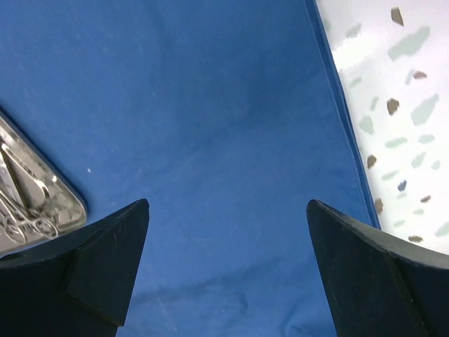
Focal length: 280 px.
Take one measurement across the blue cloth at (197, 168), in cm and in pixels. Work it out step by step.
Actual size: about 27.5 cm
Opposite edges: (59, 168), (359, 168)
Apparent size = 359 - 59 = 300 px
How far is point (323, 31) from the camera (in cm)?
18.1
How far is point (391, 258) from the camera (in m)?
0.072
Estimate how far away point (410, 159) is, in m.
0.228
